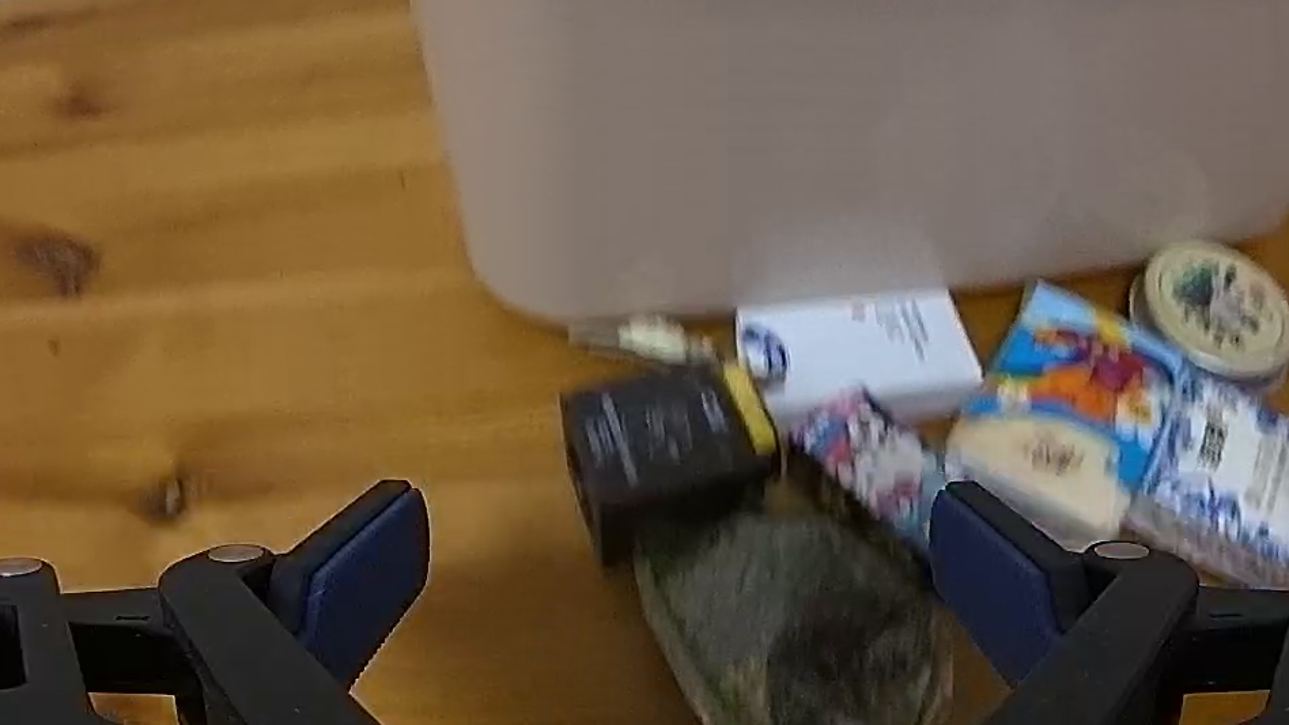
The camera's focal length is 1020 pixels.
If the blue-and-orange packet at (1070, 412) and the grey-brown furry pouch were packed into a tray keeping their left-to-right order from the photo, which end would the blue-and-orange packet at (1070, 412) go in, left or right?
Right.
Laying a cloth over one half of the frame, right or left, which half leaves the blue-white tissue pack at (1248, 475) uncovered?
Left.
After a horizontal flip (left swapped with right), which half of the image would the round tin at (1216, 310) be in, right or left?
Left.
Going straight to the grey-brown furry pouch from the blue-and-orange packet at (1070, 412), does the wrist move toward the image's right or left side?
Left.
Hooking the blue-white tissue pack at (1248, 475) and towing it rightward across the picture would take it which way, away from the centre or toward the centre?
Away from the centre.
